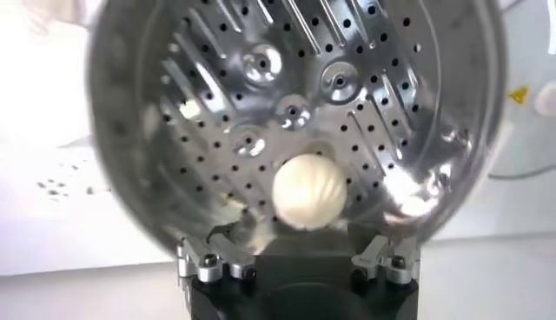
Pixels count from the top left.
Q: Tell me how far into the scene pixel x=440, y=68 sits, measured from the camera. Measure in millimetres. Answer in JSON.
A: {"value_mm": 254}
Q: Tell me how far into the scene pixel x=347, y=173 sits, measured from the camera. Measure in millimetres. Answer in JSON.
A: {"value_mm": 296}
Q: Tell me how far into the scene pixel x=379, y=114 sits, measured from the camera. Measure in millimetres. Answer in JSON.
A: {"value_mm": 273}
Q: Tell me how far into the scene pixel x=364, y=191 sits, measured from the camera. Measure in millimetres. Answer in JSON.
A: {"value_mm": 303}
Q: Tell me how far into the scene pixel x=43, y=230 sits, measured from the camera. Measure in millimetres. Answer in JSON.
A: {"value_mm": 475}
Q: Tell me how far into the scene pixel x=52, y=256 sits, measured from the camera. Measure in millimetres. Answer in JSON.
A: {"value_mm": 496}
